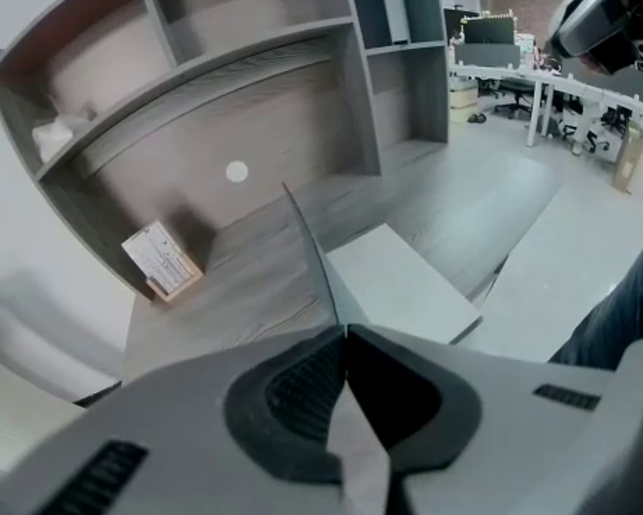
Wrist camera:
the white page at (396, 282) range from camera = 278 mm
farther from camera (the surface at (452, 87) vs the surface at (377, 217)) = the surface at (452, 87)
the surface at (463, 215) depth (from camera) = 316 mm
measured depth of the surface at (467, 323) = 213 mm
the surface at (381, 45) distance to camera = 314 mm
